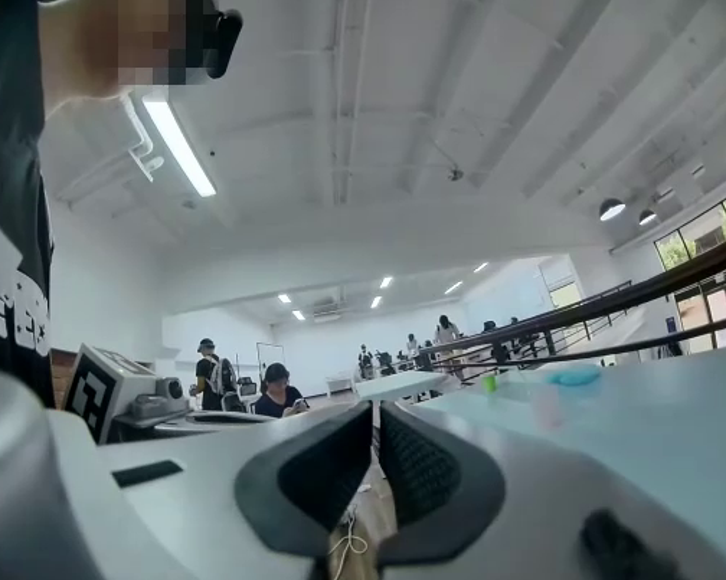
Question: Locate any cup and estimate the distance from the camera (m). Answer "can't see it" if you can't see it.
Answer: (545, 405), 0.4 metres

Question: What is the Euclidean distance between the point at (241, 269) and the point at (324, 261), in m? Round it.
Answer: Looks like 1.2 metres.

